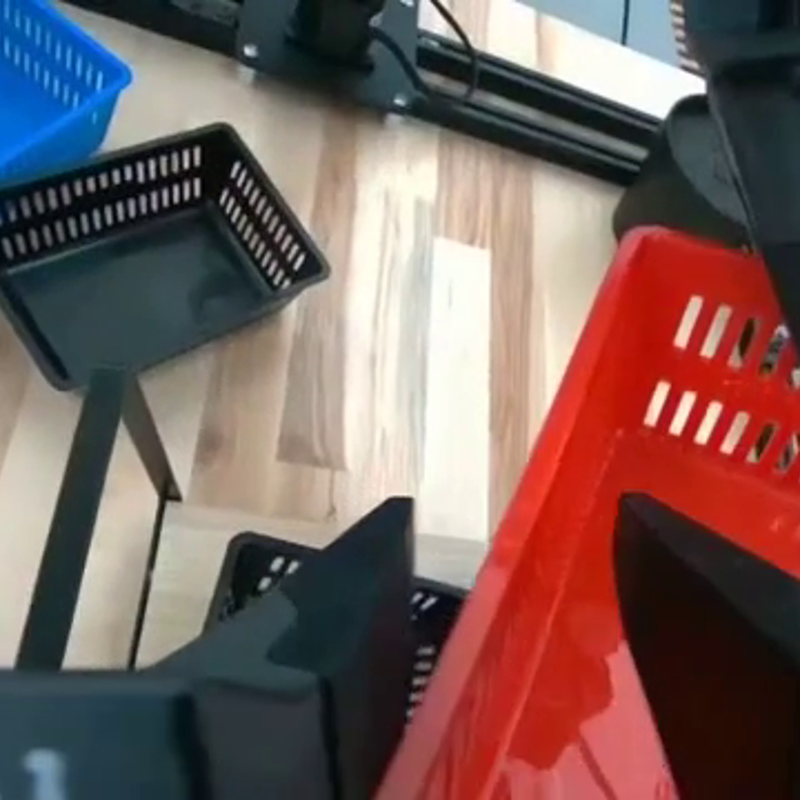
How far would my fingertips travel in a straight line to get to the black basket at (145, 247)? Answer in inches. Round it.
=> 15 inches
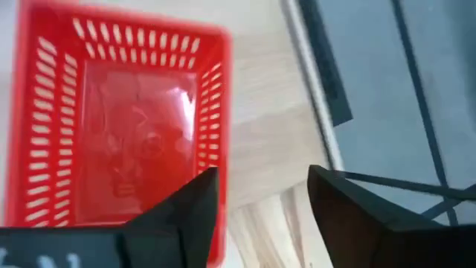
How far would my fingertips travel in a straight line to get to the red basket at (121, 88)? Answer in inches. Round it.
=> 6 inches
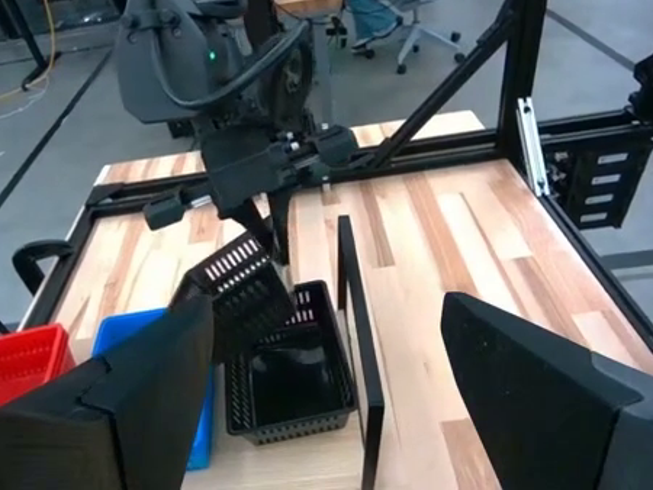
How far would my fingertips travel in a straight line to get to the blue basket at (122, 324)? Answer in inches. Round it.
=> 17 inches
